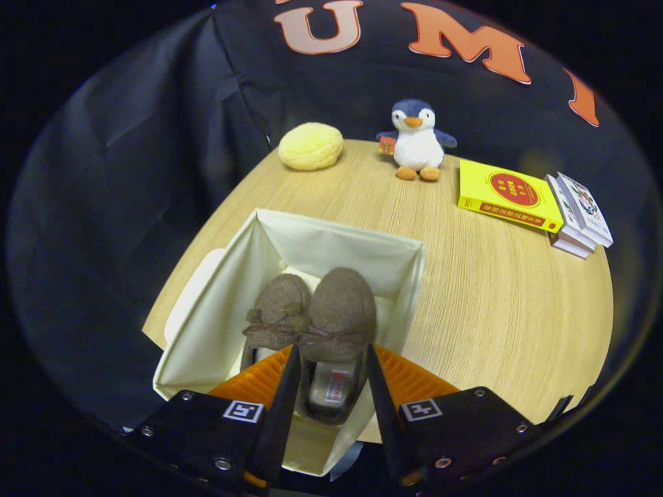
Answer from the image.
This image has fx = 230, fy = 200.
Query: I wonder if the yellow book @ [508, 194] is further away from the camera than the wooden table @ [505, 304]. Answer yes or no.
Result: yes
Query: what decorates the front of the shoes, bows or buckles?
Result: bows
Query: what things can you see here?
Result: a penguin plush, a fluffy yellow object, some books and a pair of brown shoes in an open box, all on a wooden table, with big orange letters behind.
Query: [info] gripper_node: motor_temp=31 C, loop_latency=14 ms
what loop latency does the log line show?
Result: 14 ms
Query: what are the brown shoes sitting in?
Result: a cream-colored open box
